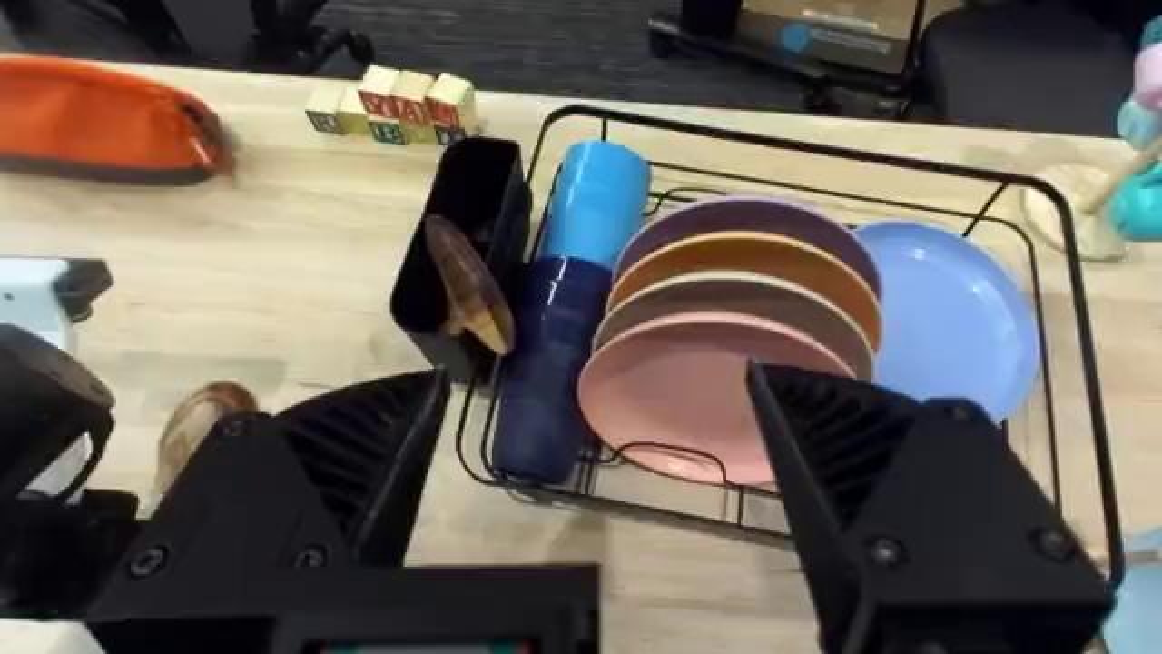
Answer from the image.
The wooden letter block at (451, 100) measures 41 millimetres across.
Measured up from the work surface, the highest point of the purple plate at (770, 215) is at 180 millimetres.
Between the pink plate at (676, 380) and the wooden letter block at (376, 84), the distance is 373 millimetres.
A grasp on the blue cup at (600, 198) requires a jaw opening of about 67 millimetres.
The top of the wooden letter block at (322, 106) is 29 millimetres above the work surface.
